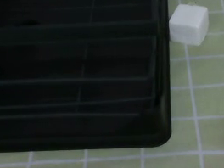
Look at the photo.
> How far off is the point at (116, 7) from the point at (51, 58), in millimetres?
105 mm
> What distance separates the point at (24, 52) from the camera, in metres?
0.53 m
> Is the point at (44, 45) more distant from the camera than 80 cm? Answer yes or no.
no
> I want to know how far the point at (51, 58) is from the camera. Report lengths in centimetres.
52 cm
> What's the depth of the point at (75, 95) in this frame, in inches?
18 in
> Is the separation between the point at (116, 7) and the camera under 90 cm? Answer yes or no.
yes
